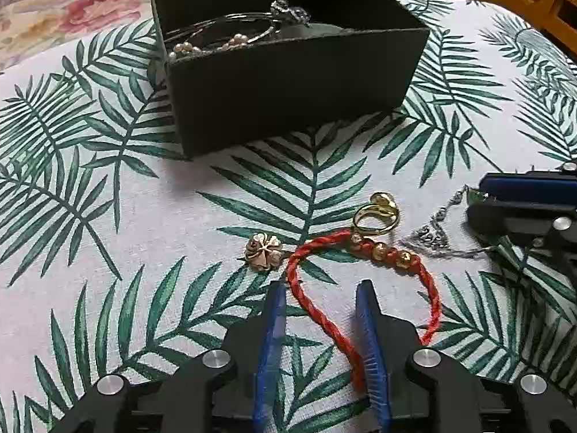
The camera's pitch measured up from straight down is 31 deg.
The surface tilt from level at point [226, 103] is 89 deg.
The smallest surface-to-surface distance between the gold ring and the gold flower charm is 3cm.
